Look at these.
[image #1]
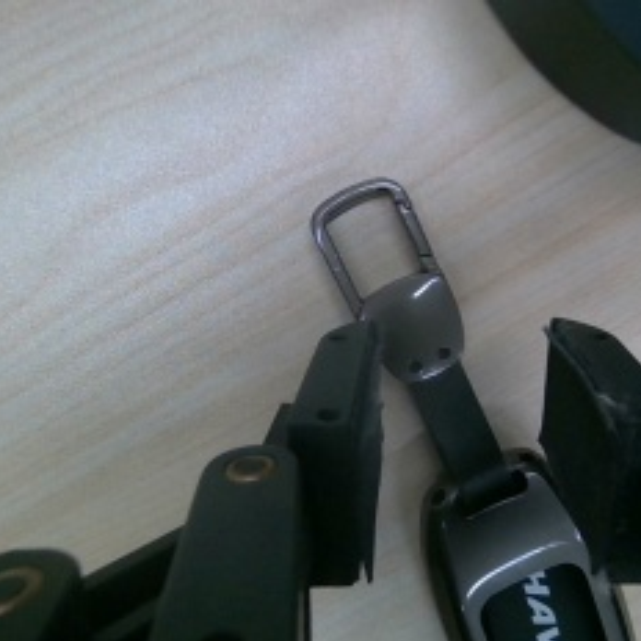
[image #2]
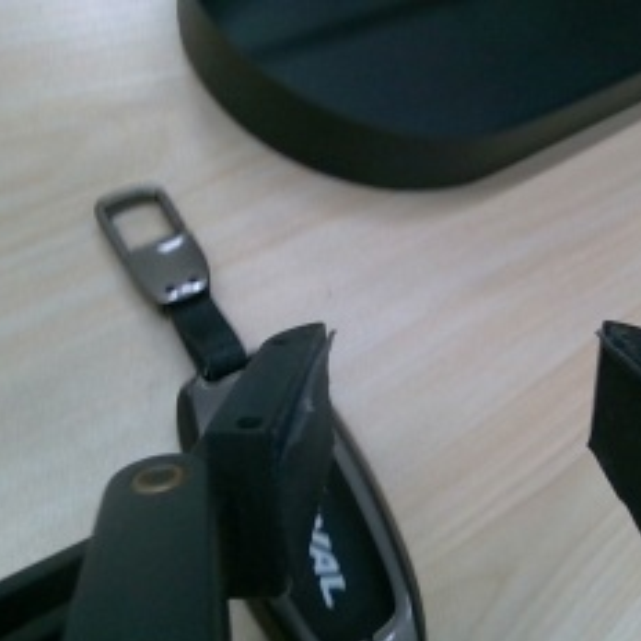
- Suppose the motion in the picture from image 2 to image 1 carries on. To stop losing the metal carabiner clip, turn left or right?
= right
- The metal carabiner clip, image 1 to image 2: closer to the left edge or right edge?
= left edge
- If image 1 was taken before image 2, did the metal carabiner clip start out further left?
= no
